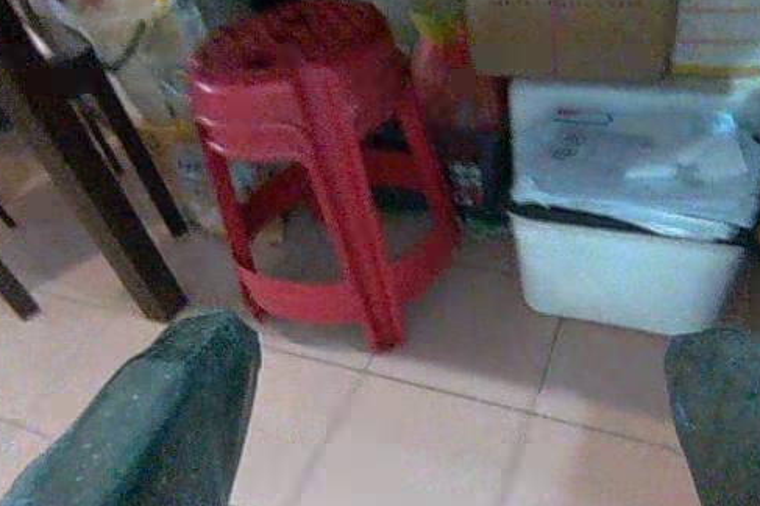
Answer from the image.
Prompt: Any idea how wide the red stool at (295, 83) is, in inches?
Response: 13.5 in

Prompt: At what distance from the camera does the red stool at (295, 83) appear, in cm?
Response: 79.8 cm

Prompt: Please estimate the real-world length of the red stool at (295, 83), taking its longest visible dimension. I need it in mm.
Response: 537 mm

